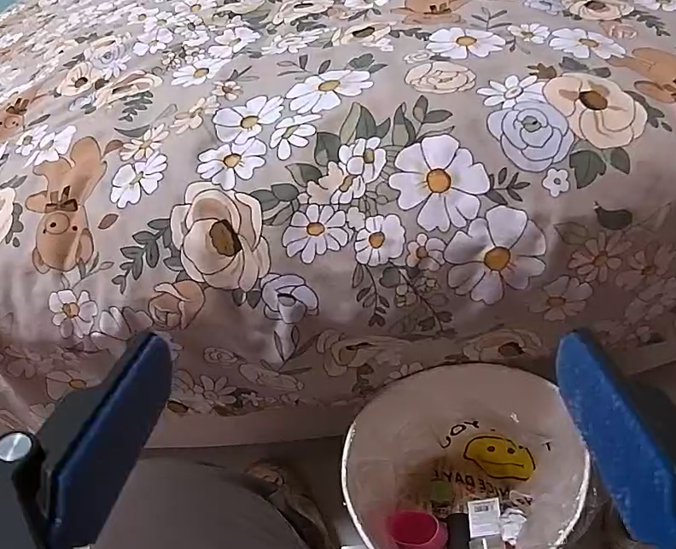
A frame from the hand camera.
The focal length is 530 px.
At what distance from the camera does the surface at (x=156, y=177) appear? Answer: About 43.0 centimetres
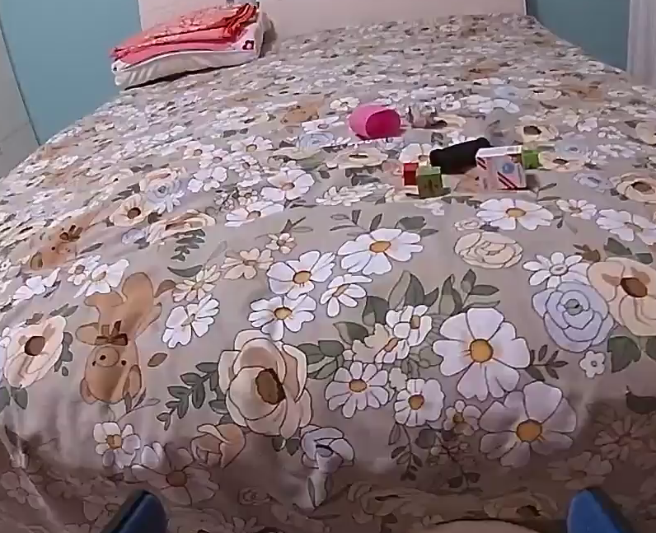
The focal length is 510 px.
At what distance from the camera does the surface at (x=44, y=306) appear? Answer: About 53.3 centimetres
